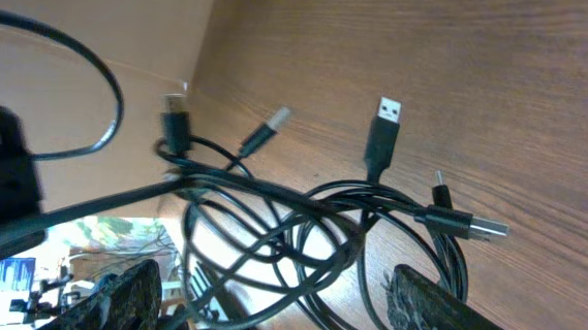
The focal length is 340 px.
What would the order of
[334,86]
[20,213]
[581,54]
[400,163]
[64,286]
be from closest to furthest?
[20,213], [581,54], [400,163], [334,86], [64,286]

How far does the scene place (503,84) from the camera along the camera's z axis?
1.004 feet

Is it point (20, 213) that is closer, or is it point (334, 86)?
point (20, 213)

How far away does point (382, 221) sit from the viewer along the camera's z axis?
1.261 feet

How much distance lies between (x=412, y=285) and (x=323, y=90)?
1.409 feet

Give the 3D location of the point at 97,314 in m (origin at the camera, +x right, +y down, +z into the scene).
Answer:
(-0.038, 0.029, 0.063)

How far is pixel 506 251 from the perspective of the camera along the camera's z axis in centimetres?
28.8

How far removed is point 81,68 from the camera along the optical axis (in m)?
0.744

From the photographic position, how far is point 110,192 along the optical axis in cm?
88.8

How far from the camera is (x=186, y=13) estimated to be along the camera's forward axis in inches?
33.16

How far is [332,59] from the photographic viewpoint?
483 mm

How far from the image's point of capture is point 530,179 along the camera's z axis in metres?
0.281

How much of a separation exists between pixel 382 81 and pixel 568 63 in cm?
17.7

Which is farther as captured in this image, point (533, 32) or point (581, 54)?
point (533, 32)

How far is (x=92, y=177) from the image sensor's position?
85.1 centimetres

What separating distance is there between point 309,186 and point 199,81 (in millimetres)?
527

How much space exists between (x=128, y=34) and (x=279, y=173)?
1.833 feet

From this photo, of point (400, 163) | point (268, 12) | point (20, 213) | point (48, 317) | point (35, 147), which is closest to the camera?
point (20, 213)

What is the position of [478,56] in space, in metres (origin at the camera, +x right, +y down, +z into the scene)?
(0.177, -0.105, 0.326)

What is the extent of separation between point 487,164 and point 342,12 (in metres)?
0.298

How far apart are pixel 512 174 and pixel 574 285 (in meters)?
0.090

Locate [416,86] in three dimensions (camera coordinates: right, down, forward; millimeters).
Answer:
(135, -87, 373)

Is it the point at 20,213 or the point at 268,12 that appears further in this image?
the point at 268,12
